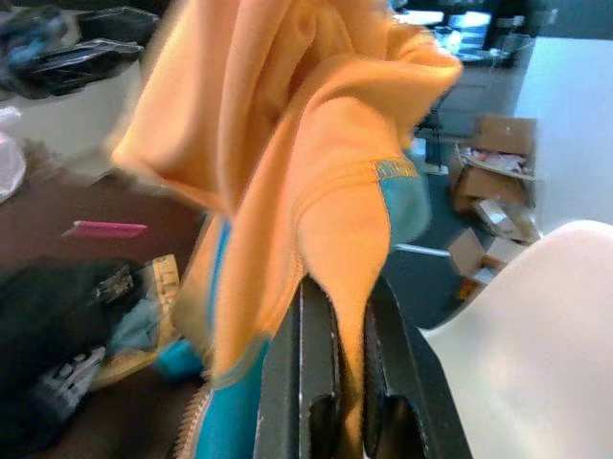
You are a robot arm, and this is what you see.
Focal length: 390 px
depth reading for the surface at <524, 283>: 72.6 cm.
which farther the surface at <51, 381> vs the surface at <301, 62>: The surface at <51, 381>.
the surface at <266, 406> vs the surface at <147, 292> nearer camera: The surface at <266, 406>.
depth at the surface at <261, 435>: 6.4 cm.
distance camera to the surface at <408, 329>: 7.4 cm.
